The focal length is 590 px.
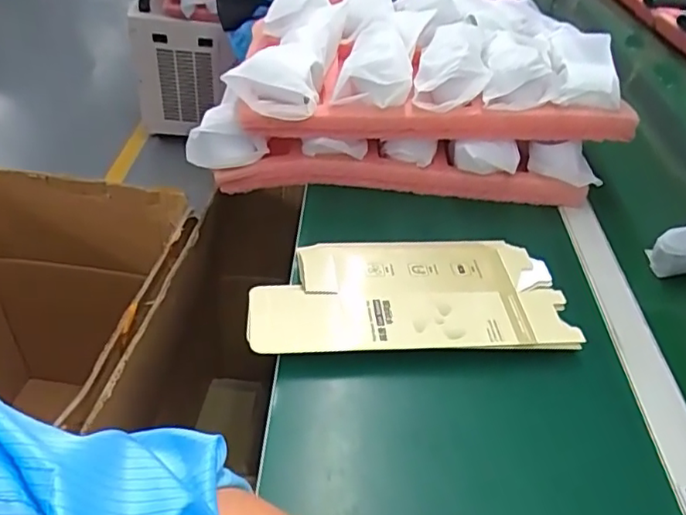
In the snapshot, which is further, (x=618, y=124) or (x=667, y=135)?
(x=667, y=135)

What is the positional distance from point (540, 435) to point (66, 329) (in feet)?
3.22

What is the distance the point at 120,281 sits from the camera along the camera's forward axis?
1.10 meters

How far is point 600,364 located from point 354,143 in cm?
33.2

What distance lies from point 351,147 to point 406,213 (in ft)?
0.34

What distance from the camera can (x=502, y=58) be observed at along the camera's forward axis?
2.073 ft

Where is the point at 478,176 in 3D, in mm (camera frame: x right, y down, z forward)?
(151, -90, 652)

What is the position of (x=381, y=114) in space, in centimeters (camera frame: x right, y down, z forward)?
(4.0, -14.9, 60.9)

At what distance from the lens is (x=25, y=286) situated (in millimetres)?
1109

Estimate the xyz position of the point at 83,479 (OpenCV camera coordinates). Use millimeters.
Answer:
(-107, 92, 251)

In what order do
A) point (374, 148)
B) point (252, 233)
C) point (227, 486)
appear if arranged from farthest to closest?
point (252, 233), point (374, 148), point (227, 486)

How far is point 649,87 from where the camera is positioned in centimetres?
117.9

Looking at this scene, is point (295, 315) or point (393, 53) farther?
point (393, 53)

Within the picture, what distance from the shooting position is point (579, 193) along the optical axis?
0.66 m

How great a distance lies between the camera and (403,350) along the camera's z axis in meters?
0.48

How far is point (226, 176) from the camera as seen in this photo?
2.161ft

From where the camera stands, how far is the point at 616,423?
1.572 feet

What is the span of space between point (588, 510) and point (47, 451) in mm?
396

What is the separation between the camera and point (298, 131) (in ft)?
2.03

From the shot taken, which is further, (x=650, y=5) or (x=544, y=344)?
(x=650, y=5)

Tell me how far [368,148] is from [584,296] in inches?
10.77

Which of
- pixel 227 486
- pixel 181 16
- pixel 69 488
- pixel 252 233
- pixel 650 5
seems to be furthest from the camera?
pixel 181 16

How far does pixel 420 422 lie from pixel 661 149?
2.922 feet
